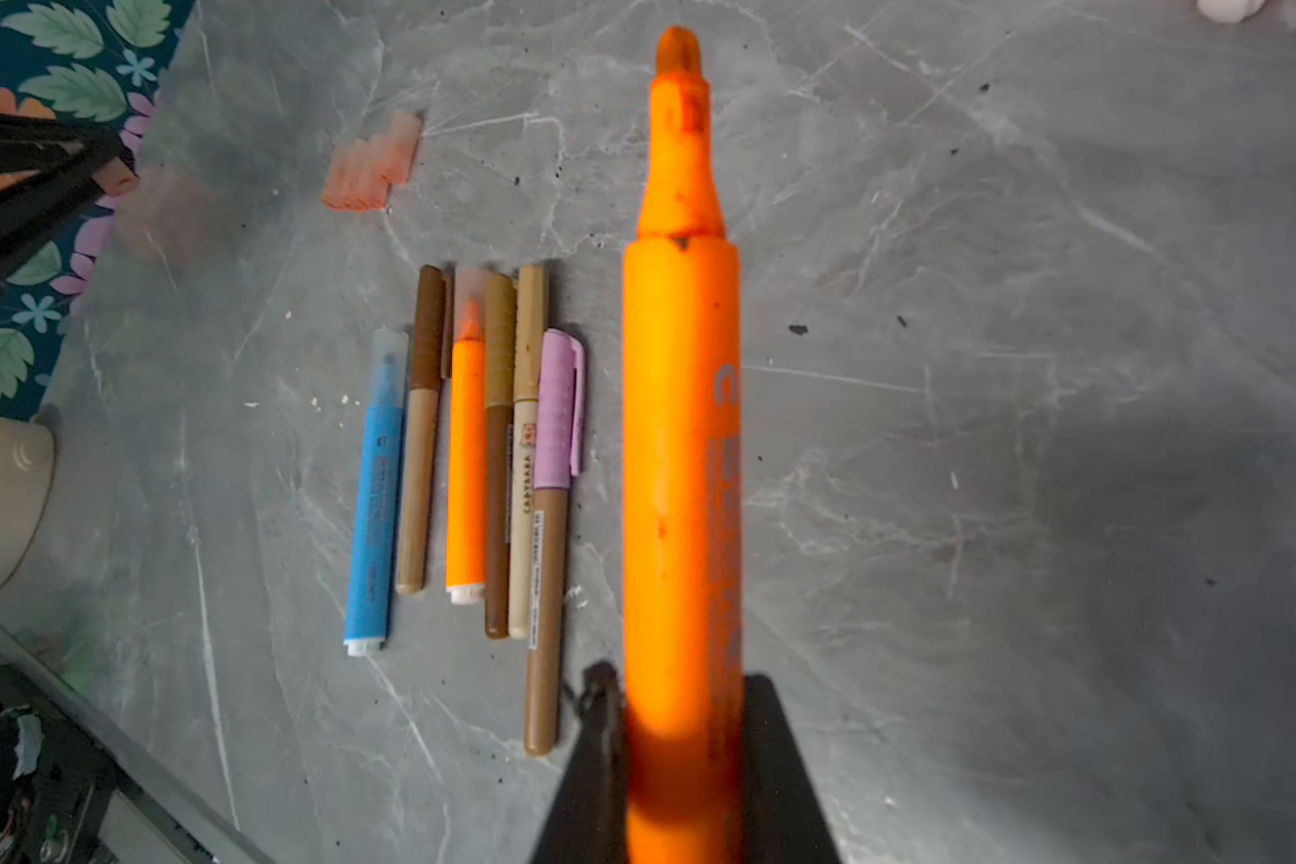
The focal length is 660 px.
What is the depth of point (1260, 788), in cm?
13.4
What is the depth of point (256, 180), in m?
0.457
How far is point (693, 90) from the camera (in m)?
0.074
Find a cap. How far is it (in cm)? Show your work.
Location: (560, 371)
Endpoints: (555, 488), (565, 333)
Size in the image = √((565 − 555)² + (488 − 333)²) = 155 px
Real size ≈ 5.5 cm
Depth = focal length × real size ÷ size in the image = 660 × 5.5 ÷ 155 = 23.4 cm
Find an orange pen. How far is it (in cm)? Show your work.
Location: (704, 643)
Endpoints: (625, 485), (740, 484)
Size in the image = √((740 − 625)² + (485 − 484)²) = 115 px
Real size ≈ 1.3 cm
Depth = focal length × real size ÷ size in the image = 660 × 1.3 ÷ 115 = 7.5 cm
